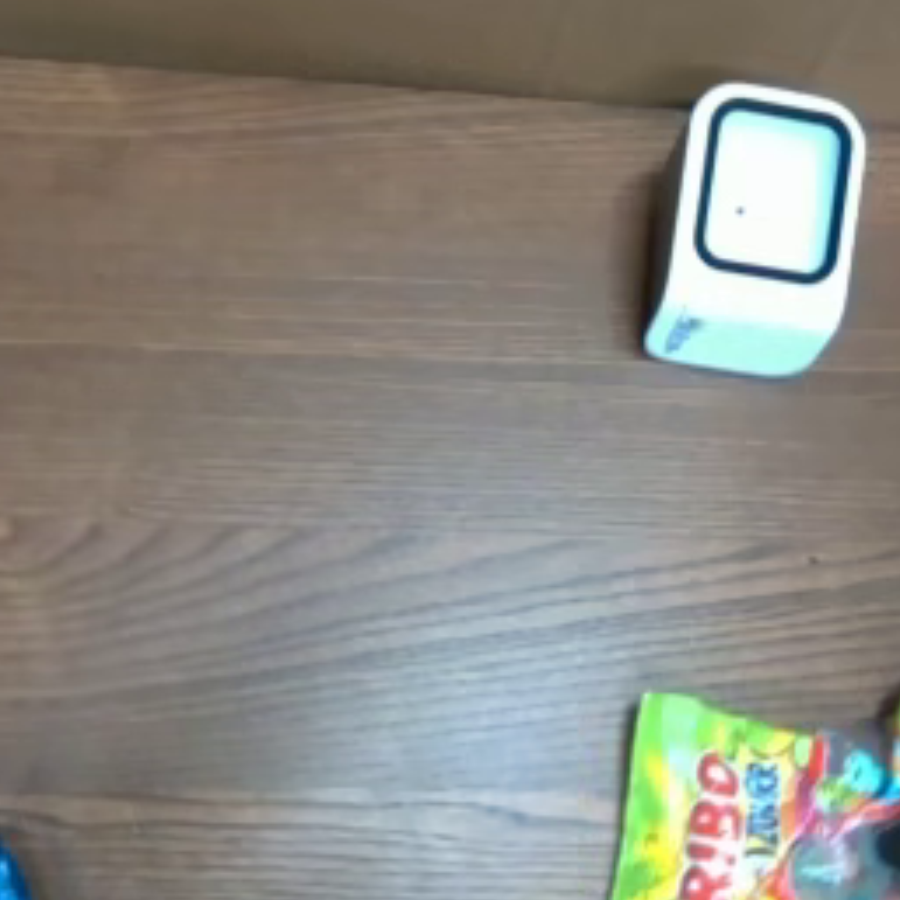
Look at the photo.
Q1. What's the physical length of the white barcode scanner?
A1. 14.0 cm

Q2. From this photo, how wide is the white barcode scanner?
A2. 9.4 cm

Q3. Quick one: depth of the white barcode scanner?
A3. 55.1 cm

